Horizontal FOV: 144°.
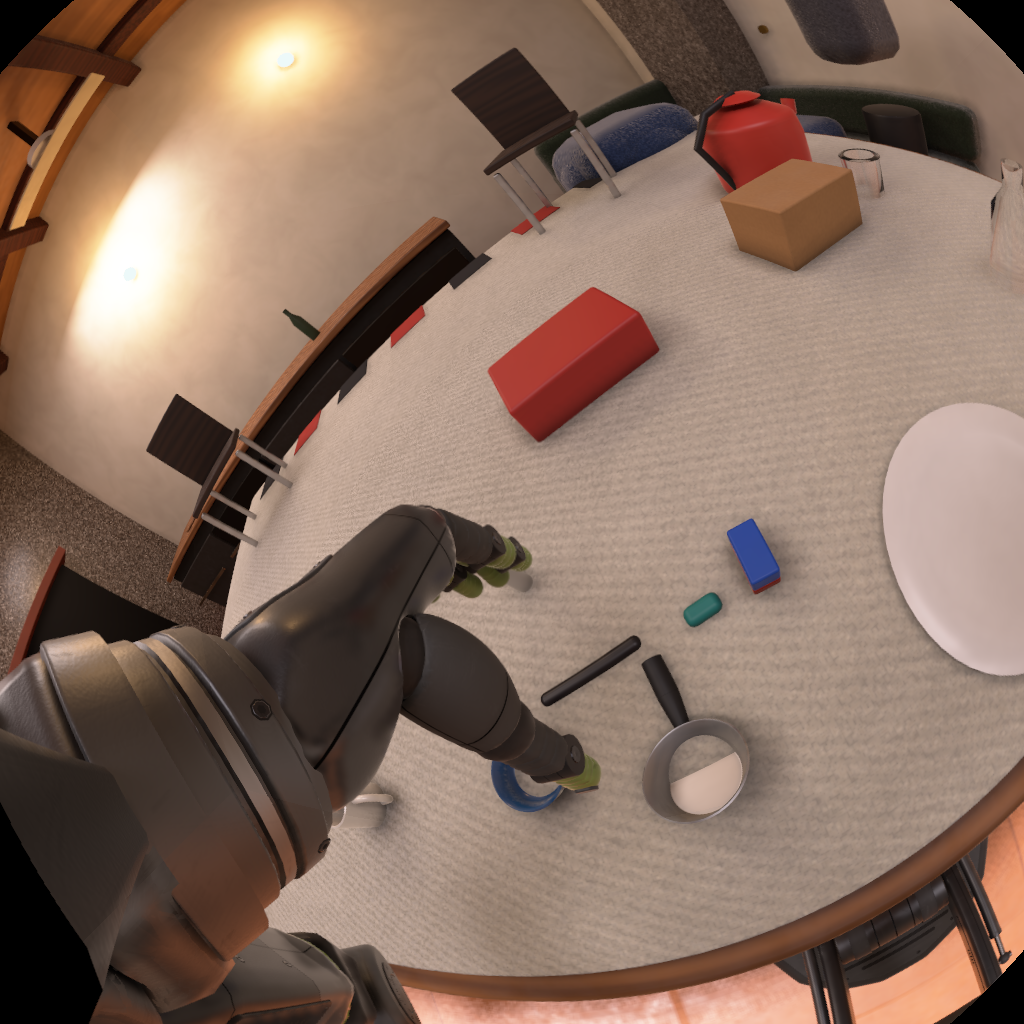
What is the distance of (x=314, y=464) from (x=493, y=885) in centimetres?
133.3

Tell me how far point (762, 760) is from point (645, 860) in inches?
5.50

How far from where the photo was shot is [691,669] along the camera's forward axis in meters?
0.33

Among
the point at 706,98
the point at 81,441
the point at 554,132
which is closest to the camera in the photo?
the point at 554,132

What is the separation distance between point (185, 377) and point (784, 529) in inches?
161.59

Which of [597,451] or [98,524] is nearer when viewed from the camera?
[597,451]

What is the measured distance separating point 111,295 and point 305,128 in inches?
83.29

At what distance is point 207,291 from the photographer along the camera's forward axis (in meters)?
2.27

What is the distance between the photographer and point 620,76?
71.39 inches

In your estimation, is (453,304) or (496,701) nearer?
(496,701)

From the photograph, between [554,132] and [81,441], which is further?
[81,441]

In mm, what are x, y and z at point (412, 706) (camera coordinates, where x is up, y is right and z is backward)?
(-48, -25, -91)

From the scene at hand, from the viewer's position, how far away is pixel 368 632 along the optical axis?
81mm

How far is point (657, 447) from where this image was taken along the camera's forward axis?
1.560 feet

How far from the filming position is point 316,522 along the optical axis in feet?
3.42

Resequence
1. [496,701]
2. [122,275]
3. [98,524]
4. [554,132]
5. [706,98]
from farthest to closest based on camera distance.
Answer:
[98,524]
[122,275]
[706,98]
[554,132]
[496,701]

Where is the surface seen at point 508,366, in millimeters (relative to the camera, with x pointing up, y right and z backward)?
(235, -6, -628)

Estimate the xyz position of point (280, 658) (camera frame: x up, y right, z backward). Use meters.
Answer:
(-0.028, -0.044, -0.065)

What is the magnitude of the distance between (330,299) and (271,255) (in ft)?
2.08

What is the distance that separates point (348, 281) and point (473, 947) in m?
3.55

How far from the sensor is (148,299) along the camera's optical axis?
2060 mm

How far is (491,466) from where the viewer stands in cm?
66.0

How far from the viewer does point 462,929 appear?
29.6cm
